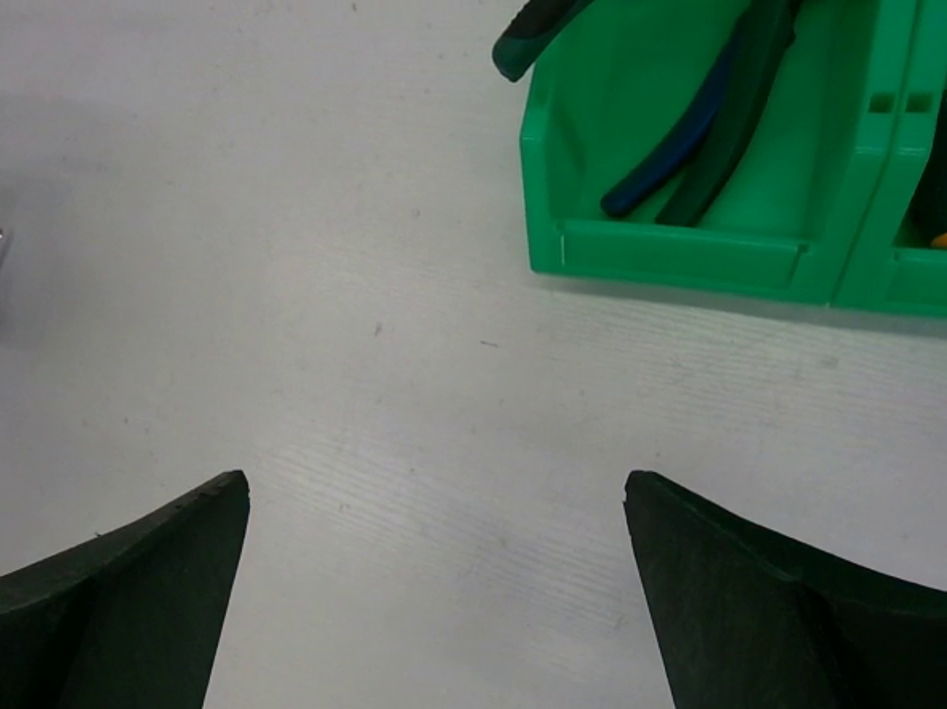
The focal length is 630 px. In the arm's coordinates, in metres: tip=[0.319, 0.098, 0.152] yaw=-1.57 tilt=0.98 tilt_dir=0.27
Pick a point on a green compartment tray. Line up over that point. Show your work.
Green compartment tray: at (617, 79)
Where the gripper would land: (561, 464)
Gap right in the image ~ 0.033 m
Gap up in the image ~ 0.181 m
Image right, in the arm's axes = (cos(yaw), sin(yaw)) = (cos(-1.57), sin(-1.57)) = (0.001, -1.000)
Image up, in the arm's axes = (-sin(yaw), cos(yaw)) = (1.000, 0.001)
Move = gap right * image right + gap up * image up = 0.033 * (0.001, -1.000) + 0.181 * (1.000, 0.001) = (0.181, -0.033) m
New position = tip + move = (0.319, 0.098) + (0.181, -0.033) = (0.500, 0.065) m
Distance to move = sqrt(0.181**2 + (-0.033)**2) = 0.184 m
Lined up to begin with (within 0.02 m)? 0.184 >= 0.02, so no
